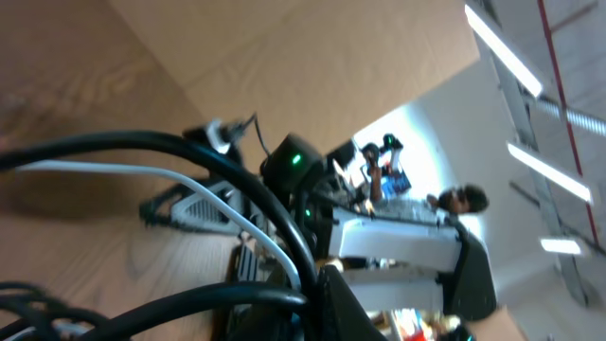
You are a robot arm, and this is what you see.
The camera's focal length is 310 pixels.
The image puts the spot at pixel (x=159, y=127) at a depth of 0.68 m.
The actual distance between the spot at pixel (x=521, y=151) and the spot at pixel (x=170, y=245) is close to 4.28 m.
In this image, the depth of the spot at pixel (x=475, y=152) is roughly 3.90 m.
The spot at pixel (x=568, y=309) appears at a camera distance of 4.24 m.
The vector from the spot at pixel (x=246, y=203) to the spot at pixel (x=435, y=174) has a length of 4.04 m.
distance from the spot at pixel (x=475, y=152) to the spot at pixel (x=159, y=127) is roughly 4.08 m
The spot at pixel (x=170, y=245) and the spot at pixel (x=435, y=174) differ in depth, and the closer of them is the spot at pixel (x=170, y=245).
